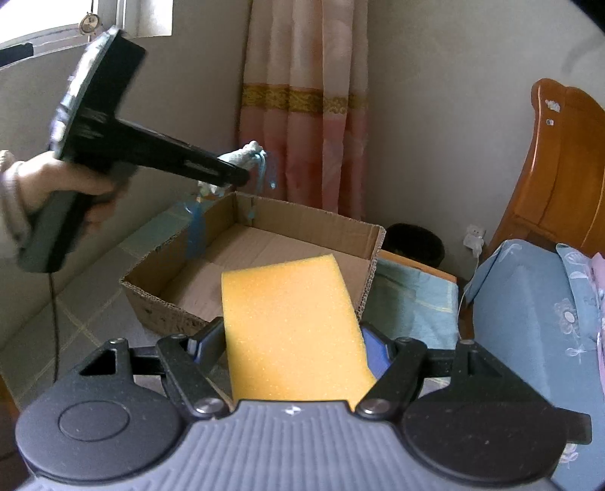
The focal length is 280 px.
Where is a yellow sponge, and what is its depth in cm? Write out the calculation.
Position in the image: (295, 342)
Opposite edges: (227, 350), (358, 328)
Apparent size = sqrt((358 - 227)**2 + (350 - 328)**2) = 133 px
True size ~ 6.0 cm
Depth = focal length * true size / apparent size = 280 * 6.0 / 133 = 12.6 cm
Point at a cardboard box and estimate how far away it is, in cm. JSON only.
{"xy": [173, 294], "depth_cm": 34.5}
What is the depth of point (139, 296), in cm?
26.9
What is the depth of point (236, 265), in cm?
40.4
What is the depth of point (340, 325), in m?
0.124
